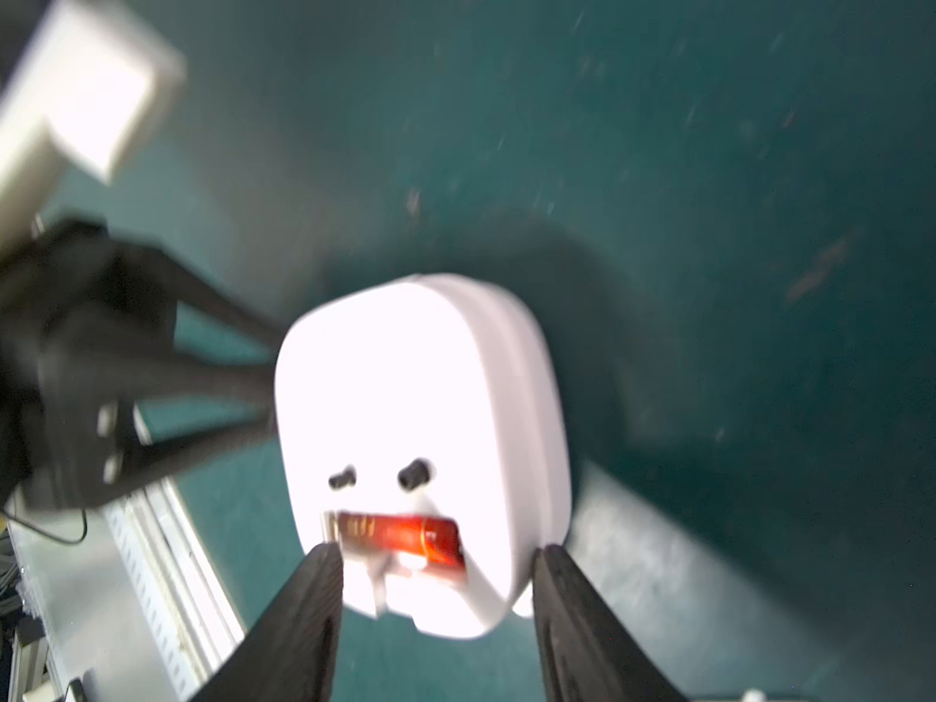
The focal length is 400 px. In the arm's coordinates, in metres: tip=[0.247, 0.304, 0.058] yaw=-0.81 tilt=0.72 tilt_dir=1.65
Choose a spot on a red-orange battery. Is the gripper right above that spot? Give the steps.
Red-orange battery: at (424, 536)
Going straight down, the gripper lands at: (471, 546)
Error right in the image ≈ -0.015 m
Error up in the image ≈ -0.001 m
Image right, in the arm's axes = (cos(yaw), sin(yaw)) = (cos(-0.81), sin(-0.81)) = (0.689, -0.724)
Image up, in the arm's axes = (-sin(yaw), cos(yaw)) = (0.724, 0.689)
Move = error right × image right + error up × image up = -0.015 × (0.689, -0.724) + (-0.001) × (0.724, 0.689) = (-0.011, 0.010) m
New position = tip + move = (0.247, 0.304) + (-0.011, 0.010) = (0.236, 0.314) m
Distance to move = √((-0.011)² + 0.010²) = 0.015 m
Lined up (within 0.02 m)? 0.015 < 0.02, so yes
